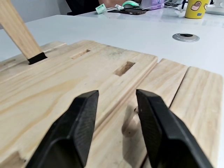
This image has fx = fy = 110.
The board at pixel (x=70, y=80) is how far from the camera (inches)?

5.1in

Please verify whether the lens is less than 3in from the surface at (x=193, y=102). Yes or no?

No

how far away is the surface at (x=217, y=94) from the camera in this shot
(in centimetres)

10.8cm

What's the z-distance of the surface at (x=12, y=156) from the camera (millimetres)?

75mm

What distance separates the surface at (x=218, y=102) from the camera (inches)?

4.0in

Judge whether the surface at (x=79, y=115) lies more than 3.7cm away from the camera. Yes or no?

Yes

